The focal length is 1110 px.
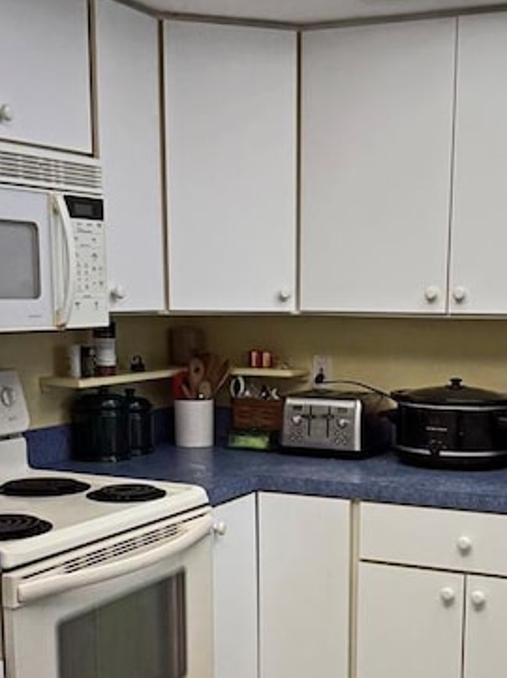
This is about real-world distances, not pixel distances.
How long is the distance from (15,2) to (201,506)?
1240mm

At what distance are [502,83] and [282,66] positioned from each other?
25.6 inches

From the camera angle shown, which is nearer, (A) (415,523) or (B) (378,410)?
(A) (415,523)

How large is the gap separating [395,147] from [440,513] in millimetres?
1065

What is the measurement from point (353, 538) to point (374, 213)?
0.94 meters

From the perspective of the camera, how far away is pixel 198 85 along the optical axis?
330cm

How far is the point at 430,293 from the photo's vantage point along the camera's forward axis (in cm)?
316

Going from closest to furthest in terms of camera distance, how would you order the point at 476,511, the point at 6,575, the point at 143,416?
the point at 6,575 → the point at 476,511 → the point at 143,416

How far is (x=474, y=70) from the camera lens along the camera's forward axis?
3.11 meters

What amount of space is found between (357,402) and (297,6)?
109cm

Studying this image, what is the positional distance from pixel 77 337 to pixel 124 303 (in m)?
0.25

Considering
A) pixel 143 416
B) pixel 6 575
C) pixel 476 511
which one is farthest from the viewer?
pixel 143 416

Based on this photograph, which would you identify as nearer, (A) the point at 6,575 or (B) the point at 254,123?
(A) the point at 6,575

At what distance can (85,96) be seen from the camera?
117 inches

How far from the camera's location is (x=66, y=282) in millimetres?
2796

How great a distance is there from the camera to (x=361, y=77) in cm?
327

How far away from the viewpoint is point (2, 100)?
2.67 meters

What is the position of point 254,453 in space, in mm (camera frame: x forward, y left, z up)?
(3417, -3, -356)

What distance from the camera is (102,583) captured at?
2335 millimetres

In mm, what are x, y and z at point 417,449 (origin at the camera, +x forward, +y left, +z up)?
(3123, -468, -316)

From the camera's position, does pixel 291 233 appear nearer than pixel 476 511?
No

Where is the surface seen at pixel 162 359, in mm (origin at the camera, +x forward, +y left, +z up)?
(3762, 302, -76)

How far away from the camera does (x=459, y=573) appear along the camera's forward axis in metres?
2.82
